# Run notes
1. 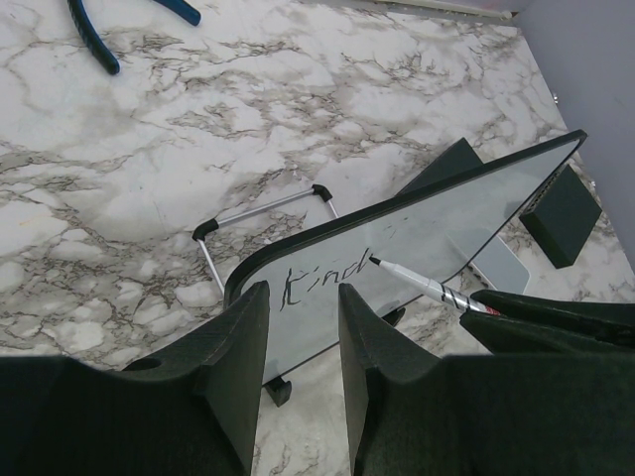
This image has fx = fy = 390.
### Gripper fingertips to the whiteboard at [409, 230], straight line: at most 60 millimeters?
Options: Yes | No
No

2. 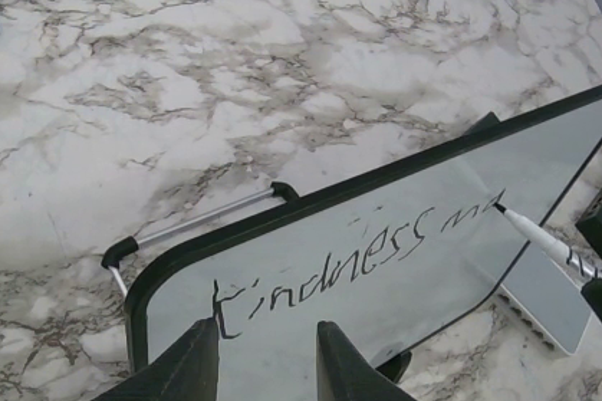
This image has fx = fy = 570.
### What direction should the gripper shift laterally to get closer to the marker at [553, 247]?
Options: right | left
right

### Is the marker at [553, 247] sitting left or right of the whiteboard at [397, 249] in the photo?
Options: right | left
right

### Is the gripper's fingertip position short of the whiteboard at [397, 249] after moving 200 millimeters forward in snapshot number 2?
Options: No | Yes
No

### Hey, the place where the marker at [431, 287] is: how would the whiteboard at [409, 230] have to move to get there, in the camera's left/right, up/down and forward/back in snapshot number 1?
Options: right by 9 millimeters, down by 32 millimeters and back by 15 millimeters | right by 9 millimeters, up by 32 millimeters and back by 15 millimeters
right by 9 millimeters, down by 32 millimeters and back by 15 millimeters

